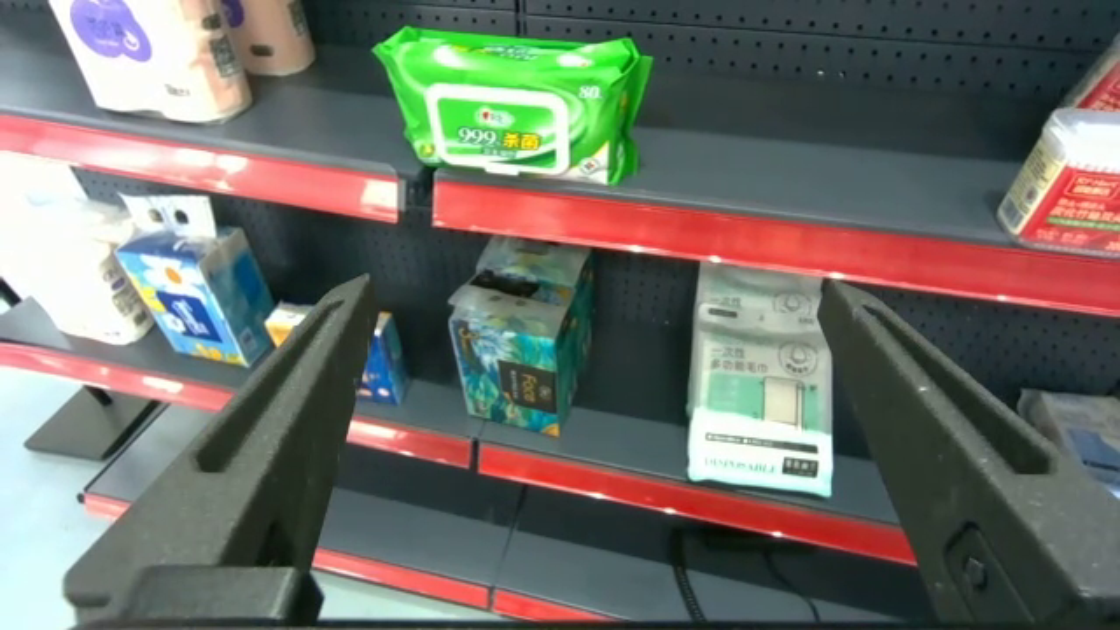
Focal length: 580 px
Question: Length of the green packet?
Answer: 18.7 cm.

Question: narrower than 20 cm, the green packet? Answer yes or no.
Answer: Yes.

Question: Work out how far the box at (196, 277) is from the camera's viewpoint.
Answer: 71.2 cm.

